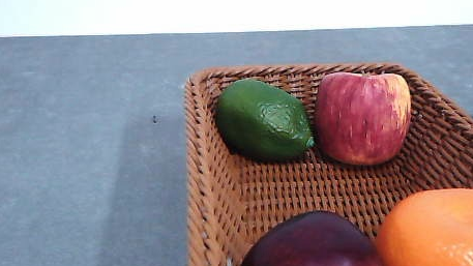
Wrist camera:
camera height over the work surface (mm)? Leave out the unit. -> 209
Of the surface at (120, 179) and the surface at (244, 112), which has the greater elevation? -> surface at (244, 112)
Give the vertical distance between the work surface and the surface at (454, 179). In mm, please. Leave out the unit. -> 35
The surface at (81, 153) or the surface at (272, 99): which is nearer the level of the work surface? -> surface at (81, 153)
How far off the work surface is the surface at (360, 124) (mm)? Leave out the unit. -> 57
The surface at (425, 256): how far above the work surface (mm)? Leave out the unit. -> 61
